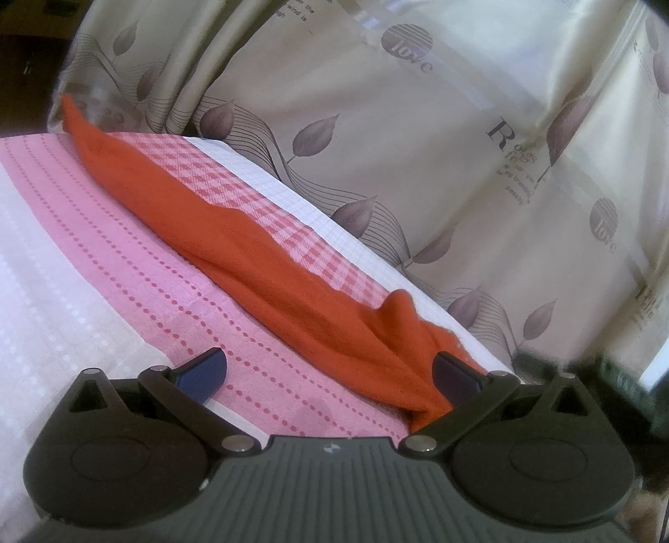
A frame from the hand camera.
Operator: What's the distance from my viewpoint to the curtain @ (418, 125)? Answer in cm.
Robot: 45.9 centimetres.
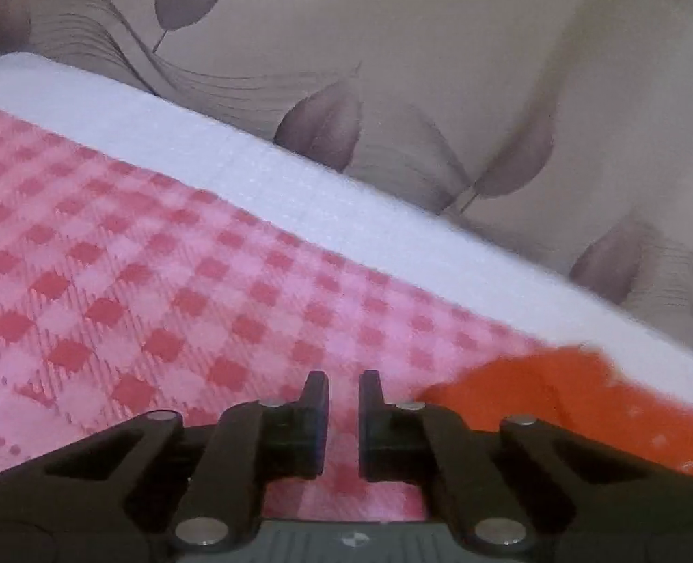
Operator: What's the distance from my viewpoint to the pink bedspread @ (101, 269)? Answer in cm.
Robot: 20.1 centimetres.
